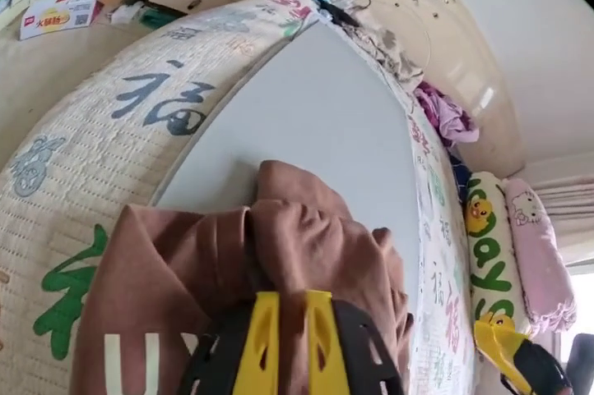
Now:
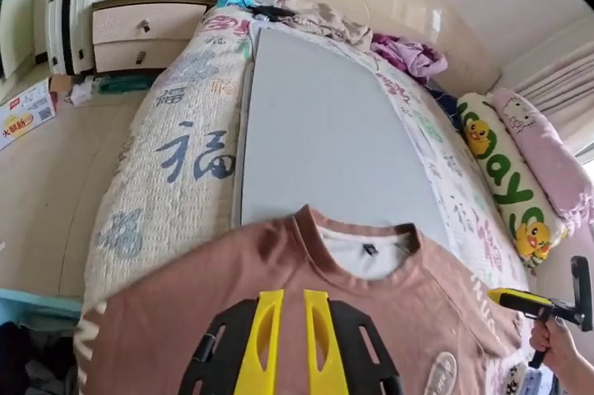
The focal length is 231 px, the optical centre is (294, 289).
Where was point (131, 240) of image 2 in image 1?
[35, 173]
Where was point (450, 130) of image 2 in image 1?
[453, 199]
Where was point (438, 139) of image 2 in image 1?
[441, 201]
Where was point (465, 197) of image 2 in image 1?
[446, 268]
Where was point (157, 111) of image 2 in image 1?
[157, 41]
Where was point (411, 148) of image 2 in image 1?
[413, 198]
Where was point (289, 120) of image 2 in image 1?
[294, 106]
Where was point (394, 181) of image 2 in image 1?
[384, 223]
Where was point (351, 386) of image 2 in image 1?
on the gripper
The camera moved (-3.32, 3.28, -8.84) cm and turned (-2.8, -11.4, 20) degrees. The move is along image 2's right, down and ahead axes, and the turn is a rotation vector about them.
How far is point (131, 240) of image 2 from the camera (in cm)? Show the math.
Match in image 1: (35, 173)
Lens distortion: too large to triangulate
Depth ≈ 24.2 cm
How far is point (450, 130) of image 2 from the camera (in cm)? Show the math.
Match in image 1: (453, 199)
Lens distortion: too large to triangulate
Depth ≈ 93.6 cm
